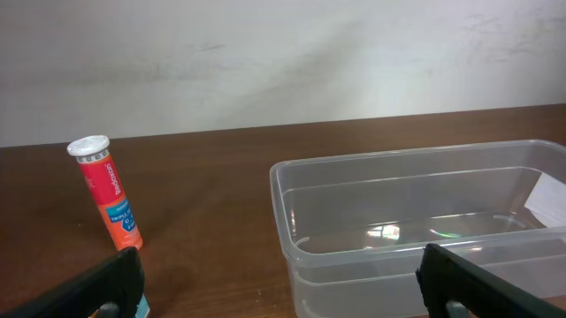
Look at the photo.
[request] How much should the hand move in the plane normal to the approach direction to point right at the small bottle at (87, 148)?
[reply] Left 17.7 cm and down 3.1 cm.
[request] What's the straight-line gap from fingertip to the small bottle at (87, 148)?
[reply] 24.2 cm.
